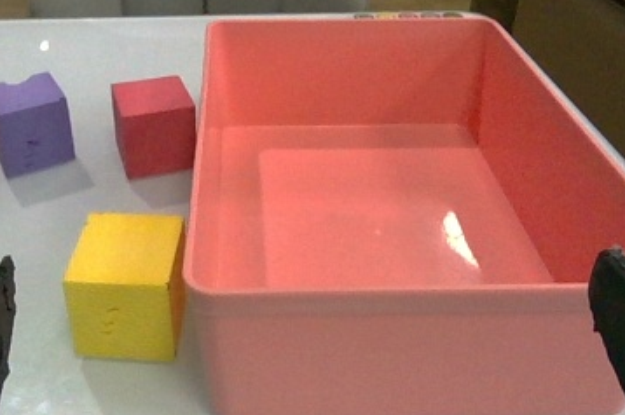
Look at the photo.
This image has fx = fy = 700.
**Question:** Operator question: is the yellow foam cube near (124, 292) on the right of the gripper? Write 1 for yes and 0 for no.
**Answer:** 0

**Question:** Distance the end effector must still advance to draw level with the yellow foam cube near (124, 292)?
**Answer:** About 205 mm.

